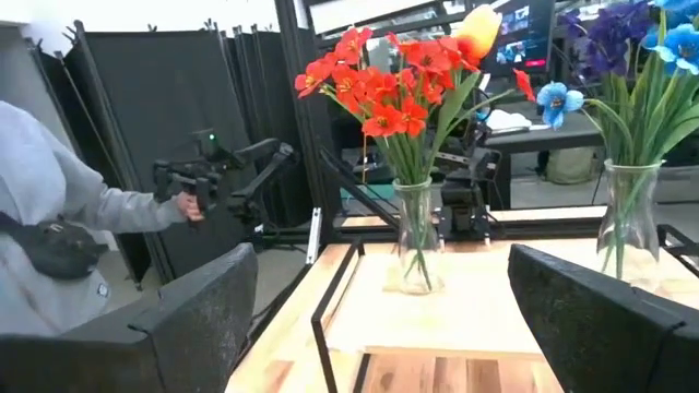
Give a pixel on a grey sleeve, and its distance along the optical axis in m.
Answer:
(133,212), 0.838 m

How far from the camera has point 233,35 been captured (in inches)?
104.38

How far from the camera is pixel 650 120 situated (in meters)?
0.32

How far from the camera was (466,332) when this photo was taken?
360mm

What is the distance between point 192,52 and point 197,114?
40.7cm

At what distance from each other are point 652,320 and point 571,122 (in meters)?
1.47

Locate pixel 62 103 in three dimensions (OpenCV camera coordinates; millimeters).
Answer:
(-1923, -608, 2274)

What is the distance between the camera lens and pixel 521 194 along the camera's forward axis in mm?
3300

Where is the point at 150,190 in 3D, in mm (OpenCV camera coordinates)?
(-1344, -36, 2275)

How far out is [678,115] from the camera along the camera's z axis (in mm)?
304

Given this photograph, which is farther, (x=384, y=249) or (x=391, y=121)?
(x=384, y=249)

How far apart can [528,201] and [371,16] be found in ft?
7.49

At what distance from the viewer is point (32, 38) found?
2.18 meters

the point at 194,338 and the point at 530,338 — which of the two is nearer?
the point at 194,338

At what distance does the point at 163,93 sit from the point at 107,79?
1.011 ft

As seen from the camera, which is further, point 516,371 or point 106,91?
point 106,91

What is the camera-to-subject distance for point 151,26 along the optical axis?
7.166ft

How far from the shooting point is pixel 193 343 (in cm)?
7.1
